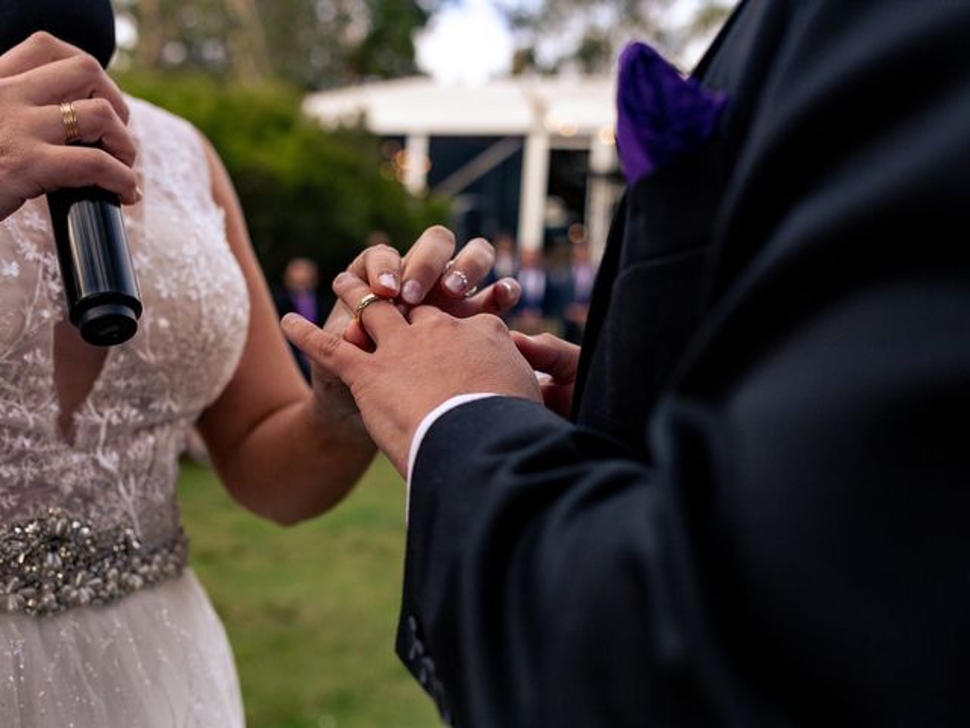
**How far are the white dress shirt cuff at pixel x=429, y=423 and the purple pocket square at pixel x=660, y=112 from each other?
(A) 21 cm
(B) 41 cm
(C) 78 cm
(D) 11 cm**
(A) 21 cm

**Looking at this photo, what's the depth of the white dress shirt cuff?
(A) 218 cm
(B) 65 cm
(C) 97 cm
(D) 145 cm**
(C) 97 cm

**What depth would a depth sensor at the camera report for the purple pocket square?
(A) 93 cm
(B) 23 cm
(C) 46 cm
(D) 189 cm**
(A) 93 cm

